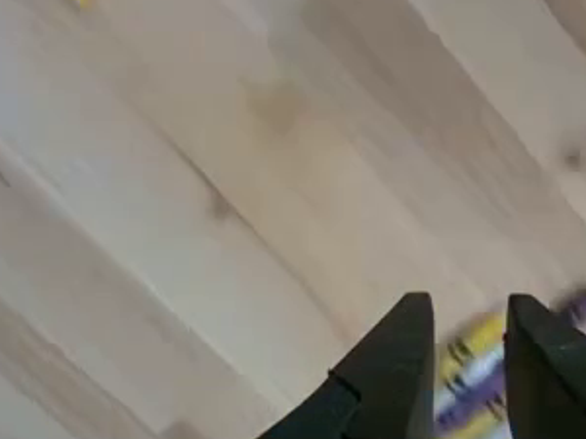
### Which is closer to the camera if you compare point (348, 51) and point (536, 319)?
point (536, 319)

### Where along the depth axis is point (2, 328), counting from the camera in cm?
25.5cm

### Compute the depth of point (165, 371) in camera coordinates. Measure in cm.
24.9cm

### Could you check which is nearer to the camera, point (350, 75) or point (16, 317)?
point (350, 75)

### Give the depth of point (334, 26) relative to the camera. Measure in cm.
19.7cm

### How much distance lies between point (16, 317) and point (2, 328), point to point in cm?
0.8cm

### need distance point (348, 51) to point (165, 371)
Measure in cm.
13.6cm

